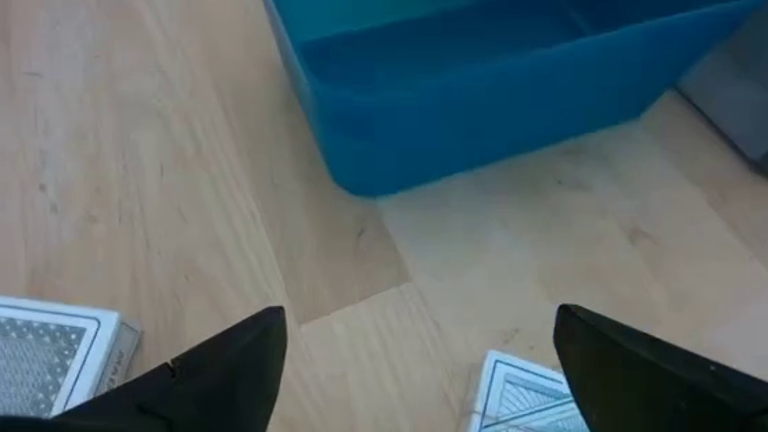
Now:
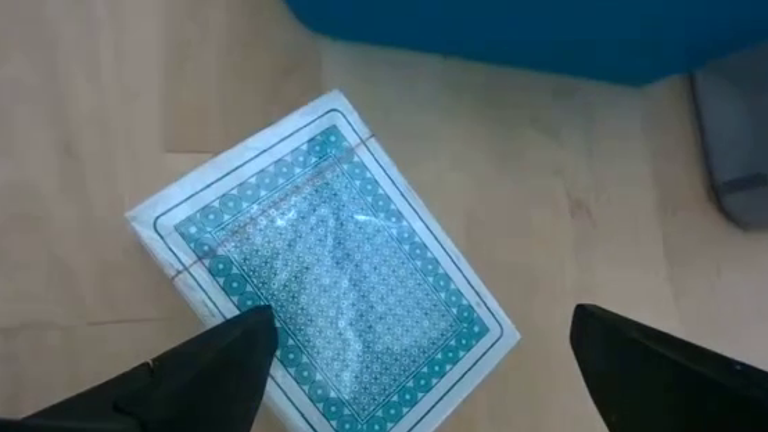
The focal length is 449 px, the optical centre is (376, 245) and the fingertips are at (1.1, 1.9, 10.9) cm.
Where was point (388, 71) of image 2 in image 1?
[434, 206]
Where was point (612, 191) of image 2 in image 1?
[656, 207]
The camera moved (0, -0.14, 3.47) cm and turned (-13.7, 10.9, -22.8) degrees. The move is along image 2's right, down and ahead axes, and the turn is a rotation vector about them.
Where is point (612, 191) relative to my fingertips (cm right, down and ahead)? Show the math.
Same point in image 1: (656, 207)
Lens distortion: small
With the camera's turn undone = (656, 207) rotated by (13.7, -10.9, 22.8) degrees = (568, 196)
Parallax in x = 568 - 612 = -44 px
Pixels from centre = 568 - 376 = 192 px
Depth = (focal length * move right - pixels from centre * move ahead) / parallax = (449 * 0 - 192 * 3.47) / (-44) = (0 - 666.24) / (-44) = -666.24 / (-44) = 15.1 cm
Right of the camera = (x - centre x) * depth / focal length = (612 - 376) * 15.1 / 449 = 7.9 cm
Down from the camera = (y - centre y) * depth / focal length = (191 - 245) * 15.1 / 449 = -1.8 cm
Offset = (right, down, depth) - fingertips = (7.9, -1.8, 15.1) - (1.1, 1.9, 10.9) = (6.8, -3.7, 4.2) cm
Would the fingertips close on that exact spot? no
